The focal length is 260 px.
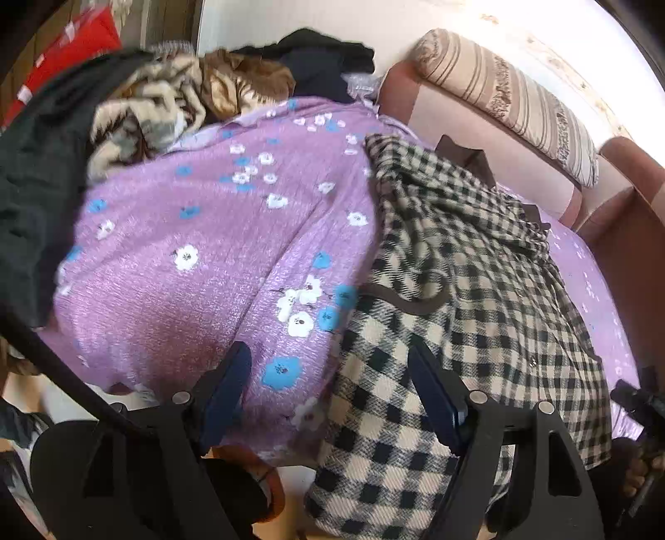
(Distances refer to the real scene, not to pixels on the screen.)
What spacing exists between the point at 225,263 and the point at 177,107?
0.29 metres

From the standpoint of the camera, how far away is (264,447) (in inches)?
6.03

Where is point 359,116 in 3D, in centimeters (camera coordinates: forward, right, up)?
(53.2, 7.0, 39.4)

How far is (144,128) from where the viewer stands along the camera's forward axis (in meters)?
0.23

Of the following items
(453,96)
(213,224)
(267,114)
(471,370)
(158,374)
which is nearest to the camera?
(158,374)

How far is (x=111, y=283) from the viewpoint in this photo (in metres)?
0.16

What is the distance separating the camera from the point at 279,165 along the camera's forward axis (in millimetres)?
313

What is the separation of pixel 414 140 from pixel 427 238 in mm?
445

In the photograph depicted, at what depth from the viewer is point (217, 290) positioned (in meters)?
0.19

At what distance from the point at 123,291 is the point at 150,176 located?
0.16 meters

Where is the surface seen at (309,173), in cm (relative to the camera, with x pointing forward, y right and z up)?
(31.8, -2.8, 13.8)

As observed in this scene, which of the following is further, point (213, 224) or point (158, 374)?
point (213, 224)

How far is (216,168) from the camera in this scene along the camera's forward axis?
27.9 centimetres

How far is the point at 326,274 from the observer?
0.722 feet

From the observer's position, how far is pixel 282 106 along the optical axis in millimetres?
401

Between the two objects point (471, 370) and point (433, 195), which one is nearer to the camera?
point (471, 370)

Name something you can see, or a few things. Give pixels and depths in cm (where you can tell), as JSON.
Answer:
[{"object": "pink headboard", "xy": [478, 125], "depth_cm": 54.0}, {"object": "large black-and-cream checked coat", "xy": [470, 291], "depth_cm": 23.7}, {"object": "dark garment", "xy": [29, 187]}, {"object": "striped pillow", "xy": [511, 100], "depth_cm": 46.1}, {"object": "purple flowered sheet", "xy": [200, 249], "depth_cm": 20.1}]

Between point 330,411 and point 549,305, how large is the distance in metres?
0.35
